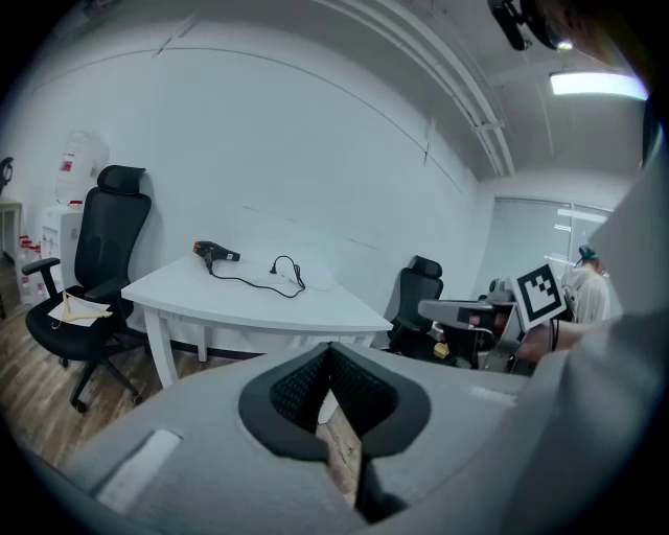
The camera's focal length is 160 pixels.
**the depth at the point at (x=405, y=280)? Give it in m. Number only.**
1.385

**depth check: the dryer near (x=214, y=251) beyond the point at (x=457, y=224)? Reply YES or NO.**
NO

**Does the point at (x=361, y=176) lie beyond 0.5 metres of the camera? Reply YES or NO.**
YES

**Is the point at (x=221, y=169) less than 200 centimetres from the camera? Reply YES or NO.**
YES

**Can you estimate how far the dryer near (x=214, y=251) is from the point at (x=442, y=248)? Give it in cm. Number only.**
210.2

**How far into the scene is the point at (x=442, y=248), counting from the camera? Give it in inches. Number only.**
63.9

